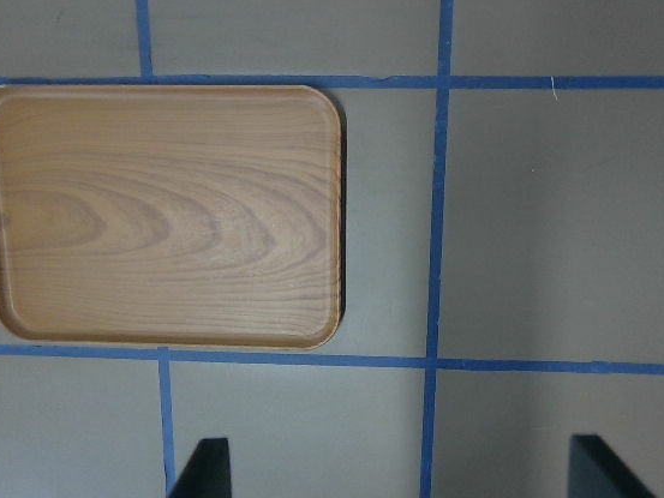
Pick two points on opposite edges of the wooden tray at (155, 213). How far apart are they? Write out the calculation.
Physical span ≈ 22.2 cm
Opposite edges: (158, 87), (158, 341)
Span in the image = 341 − 87 = 254 px
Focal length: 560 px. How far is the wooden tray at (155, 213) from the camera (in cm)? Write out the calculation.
Distance from the camera = focal length × physical span ÷ span in the image = 560 × 22.2 ÷ 254 = 48.9 cm
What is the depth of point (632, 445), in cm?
49.7
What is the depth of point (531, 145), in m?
0.45
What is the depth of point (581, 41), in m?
0.43
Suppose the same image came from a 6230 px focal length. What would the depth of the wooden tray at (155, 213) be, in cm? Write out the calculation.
Distance from the camera = focal length × physical span ÷ span in the image = 6230 × 22.2 ÷ 254 = 544.5 cm
